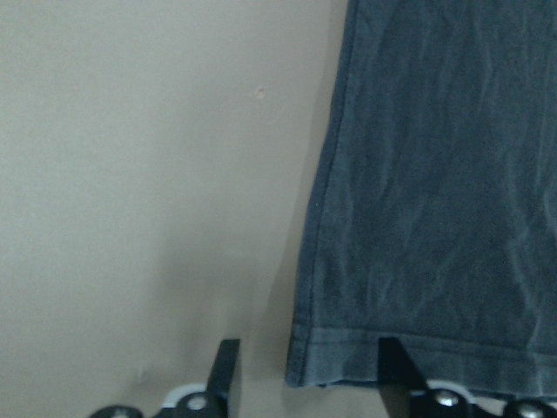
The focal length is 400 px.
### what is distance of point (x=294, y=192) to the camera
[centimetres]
19.9 cm

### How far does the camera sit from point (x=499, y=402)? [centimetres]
23.3 cm

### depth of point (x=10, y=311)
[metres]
0.146 m

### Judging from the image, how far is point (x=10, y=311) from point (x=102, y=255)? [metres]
0.036 m

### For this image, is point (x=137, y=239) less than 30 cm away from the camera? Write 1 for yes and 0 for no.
1

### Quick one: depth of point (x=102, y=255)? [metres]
0.160 m

